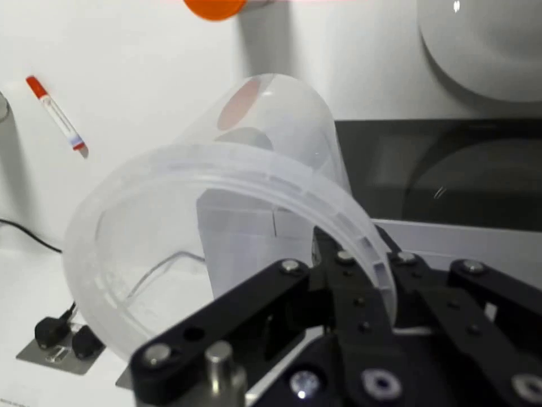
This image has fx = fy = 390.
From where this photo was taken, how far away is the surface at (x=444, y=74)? 18.0 inches.
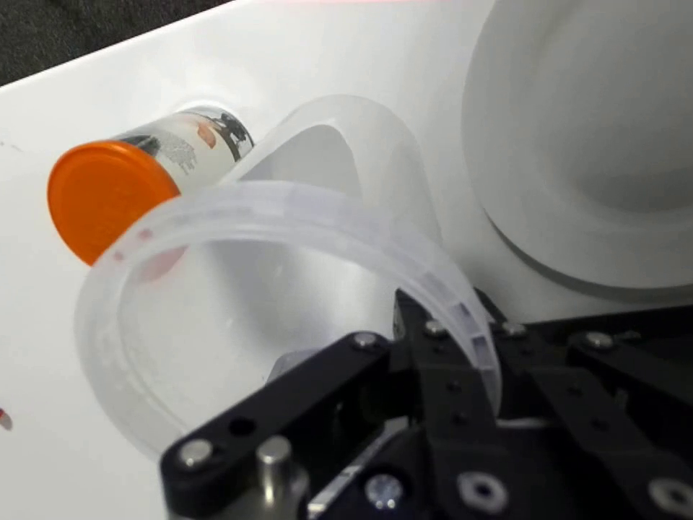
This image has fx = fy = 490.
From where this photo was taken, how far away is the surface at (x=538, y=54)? 12.1 inches.
